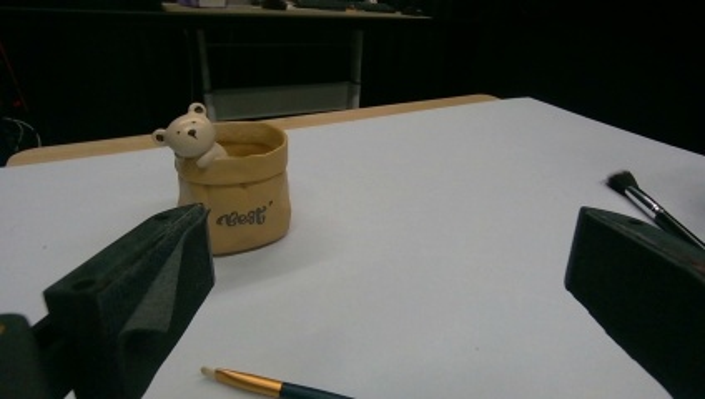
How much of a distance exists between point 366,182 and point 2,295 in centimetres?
28.5

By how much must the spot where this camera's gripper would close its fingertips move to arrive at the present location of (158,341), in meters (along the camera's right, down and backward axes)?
(-0.046, 0.019, 0.046)

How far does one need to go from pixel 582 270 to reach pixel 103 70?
1720 millimetres

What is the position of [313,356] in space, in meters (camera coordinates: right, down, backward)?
(-0.022, 0.087, -0.200)

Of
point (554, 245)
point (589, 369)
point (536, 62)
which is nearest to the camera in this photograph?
point (589, 369)

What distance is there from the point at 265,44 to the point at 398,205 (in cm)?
151.5

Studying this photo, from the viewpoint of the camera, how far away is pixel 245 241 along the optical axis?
0.854 ft

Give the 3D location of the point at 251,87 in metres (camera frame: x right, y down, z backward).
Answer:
(-0.471, -0.524, -1.672)

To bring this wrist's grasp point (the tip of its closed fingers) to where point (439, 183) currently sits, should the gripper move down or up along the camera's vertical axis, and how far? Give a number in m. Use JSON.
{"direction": "up", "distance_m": 0.025}

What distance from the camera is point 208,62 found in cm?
152.6

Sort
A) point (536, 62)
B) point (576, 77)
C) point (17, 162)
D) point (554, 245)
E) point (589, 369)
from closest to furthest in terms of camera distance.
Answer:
point (589, 369), point (554, 245), point (17, 162), point (576, 77), point (536, 62)

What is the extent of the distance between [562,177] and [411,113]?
0.241 meters

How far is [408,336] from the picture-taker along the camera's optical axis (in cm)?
21.5

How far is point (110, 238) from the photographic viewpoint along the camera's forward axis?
271mm

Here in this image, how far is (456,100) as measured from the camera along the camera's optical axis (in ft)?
2.334

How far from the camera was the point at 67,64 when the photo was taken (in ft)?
4.527

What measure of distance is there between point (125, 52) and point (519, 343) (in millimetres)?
1606

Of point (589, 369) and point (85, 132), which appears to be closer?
point (589, 369)

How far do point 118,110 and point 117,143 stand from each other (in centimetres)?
121.8

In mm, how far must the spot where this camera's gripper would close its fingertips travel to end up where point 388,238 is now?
183

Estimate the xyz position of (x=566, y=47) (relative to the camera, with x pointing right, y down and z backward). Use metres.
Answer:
(0.743, -0.534, -1.250)

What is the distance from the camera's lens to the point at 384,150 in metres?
0.443

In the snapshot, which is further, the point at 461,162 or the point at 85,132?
the point at 85,132

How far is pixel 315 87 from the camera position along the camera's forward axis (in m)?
1.824

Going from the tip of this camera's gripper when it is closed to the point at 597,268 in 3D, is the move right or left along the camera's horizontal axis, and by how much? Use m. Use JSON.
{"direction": "right", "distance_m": 0.046}

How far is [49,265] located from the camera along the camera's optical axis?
24.3 centimetres

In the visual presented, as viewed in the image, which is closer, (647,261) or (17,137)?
(647,261)
